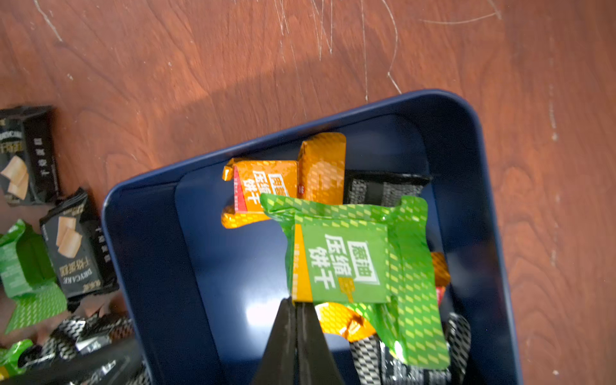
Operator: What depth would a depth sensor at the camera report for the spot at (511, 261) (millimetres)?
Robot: 146 mm
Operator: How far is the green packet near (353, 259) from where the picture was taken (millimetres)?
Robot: 87 mm
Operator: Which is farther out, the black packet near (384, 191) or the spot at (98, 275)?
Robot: the spot at (98, 275)
